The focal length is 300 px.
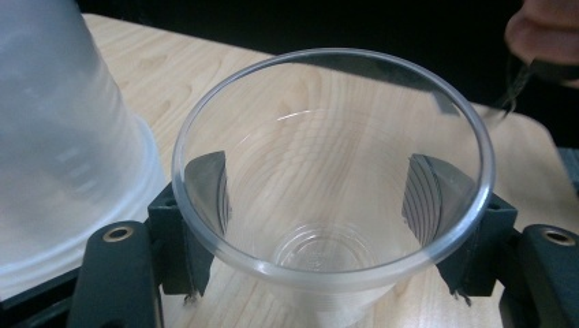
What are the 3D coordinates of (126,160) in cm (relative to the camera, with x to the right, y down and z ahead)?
(-4.7, -0.1, 8.5)

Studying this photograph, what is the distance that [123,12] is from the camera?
1.171 metres

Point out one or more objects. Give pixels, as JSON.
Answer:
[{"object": "single clear cup", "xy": [331, 185]}]

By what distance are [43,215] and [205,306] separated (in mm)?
103

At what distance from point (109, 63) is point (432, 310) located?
0.376 meters

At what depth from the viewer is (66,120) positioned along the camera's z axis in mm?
67

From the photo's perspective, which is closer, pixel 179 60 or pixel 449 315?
pixel 449 315

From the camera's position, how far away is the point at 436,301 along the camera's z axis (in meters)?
0.160

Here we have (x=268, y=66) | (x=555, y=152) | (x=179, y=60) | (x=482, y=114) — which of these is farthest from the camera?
(x=179, y=60)

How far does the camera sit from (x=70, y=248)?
7.3 cm

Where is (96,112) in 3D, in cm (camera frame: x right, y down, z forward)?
(-4.9, -1.3, 7.4)

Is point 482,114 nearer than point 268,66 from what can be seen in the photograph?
No

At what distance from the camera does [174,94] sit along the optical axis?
289mm

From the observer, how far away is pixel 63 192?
70 millimetres

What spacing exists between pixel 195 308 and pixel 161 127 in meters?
0.159

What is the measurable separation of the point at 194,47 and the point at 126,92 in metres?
0.118

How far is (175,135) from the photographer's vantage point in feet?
0.805

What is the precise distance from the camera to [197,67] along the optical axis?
0.332 metres
